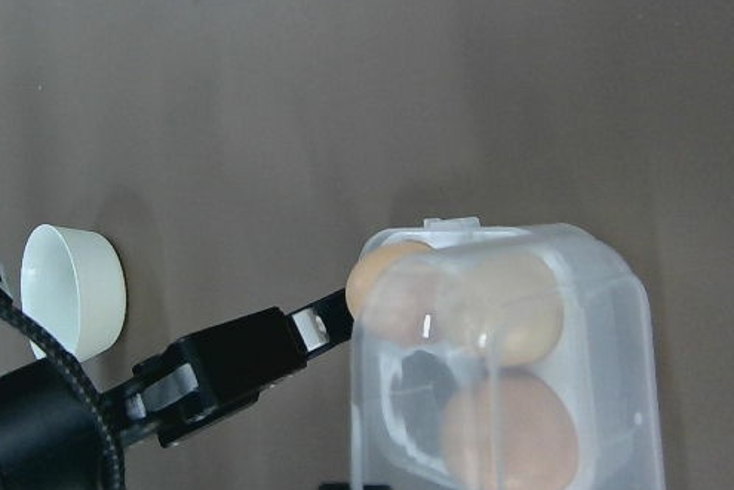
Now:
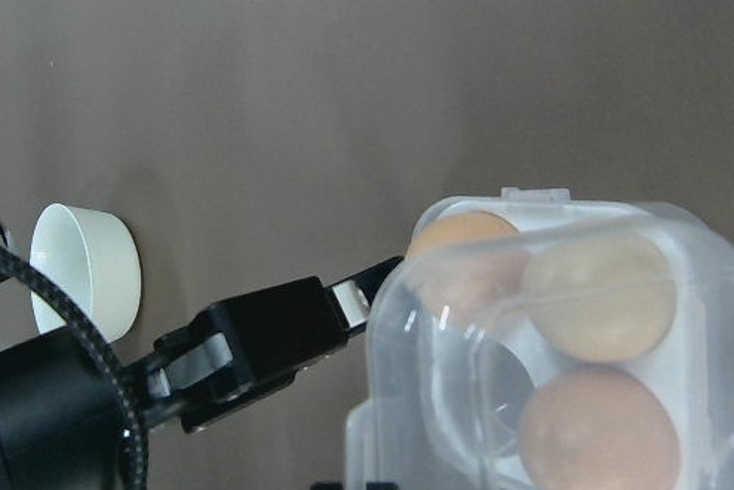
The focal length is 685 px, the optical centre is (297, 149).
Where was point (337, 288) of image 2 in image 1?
[296, 316]
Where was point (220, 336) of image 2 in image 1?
[187, 366]
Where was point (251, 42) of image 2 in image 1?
[225, 79]
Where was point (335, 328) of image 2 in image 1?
[294, 353]
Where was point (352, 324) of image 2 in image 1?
[310, 348]
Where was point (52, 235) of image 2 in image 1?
[41, 253]
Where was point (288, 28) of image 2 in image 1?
[258, 69]
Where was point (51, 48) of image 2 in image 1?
[39, 72]
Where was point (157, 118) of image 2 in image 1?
[140, 144]
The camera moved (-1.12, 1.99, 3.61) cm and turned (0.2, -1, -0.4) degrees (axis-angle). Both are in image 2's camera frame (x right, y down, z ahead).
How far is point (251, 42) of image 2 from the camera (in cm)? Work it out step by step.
Same point in image 1: (225, 79)
Lens distortion: small
With the camera's turn undone = (225, 79) rotated by (-0.2, 1, 0.4) degrees = (238, 81)
Shift in y = 81 - 42 = 39 px
Pixels from centre = 81 - 149 = -68 px
Depth = (focal length × move down - pixels from centre × move ahead) / shift = (685 × 1.99 - (-68) × 3.61) / 39 = (1363.15 - (-245.48)) / 39 = 1608.63 / 39 = 41.2 cm
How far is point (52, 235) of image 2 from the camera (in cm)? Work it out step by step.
Same point in image 1: (41, 253)
Lens distortion: small
With the camera's turn undone = (41, 253) rotated by (-0.2, 1, 0.4) degrees = (54, 253)
Shift in y = 253 - 235 = 18 px
Pixels from centre = 253 - 149 = 104 px
Depth = (focal length × move down - pixels from centre × move ahead) / shift = (685 × 1.99 - 104 × 3.61) / 18 = (1363.15 - 375.44) / 18 = 987.71 / 18 = 54.9 cm
